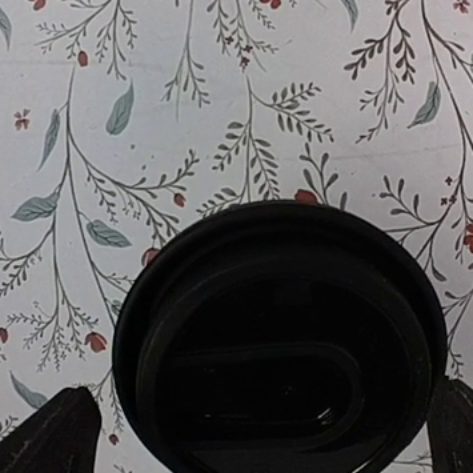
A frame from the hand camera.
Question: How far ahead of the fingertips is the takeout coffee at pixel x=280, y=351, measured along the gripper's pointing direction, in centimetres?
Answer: 0.9 cm

